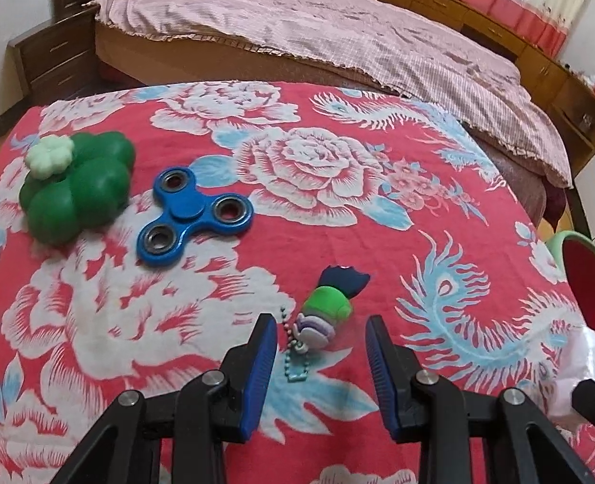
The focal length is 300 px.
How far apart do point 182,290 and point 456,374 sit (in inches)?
6.25

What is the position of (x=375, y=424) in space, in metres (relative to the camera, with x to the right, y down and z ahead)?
(0.036, 0.089, 0.120)

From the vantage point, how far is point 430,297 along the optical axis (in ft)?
0.548

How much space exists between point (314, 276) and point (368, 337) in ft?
0.189

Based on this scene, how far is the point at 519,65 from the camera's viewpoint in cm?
171.7

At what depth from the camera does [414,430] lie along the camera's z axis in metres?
0.062

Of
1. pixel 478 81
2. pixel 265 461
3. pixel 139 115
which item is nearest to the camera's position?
pixel 265 461

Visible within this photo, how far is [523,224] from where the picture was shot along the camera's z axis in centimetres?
23.3

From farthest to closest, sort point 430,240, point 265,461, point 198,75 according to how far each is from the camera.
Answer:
point 198,75
point 430,240
point 265,461

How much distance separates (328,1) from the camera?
3.552ft

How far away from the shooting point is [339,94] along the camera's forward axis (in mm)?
300

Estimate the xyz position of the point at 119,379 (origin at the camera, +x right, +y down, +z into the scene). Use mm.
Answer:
(-88, 65, 112)

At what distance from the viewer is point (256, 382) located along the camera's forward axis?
8.4 cm

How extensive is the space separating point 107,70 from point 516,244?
1592 millimetres

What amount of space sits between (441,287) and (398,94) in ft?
1.827

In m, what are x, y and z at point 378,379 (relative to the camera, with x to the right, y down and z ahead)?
(0.027, 0.048, 0.091)

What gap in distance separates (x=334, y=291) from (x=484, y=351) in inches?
4.32

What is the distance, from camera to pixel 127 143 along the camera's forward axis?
173 millimetres

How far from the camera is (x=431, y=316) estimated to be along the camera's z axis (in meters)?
0.159

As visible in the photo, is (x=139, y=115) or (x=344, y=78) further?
(x=344, y=78)

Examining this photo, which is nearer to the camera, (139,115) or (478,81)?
(139,115)

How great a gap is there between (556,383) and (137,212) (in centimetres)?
32.1

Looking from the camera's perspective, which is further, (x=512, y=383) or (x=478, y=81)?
(x=478, y=81)
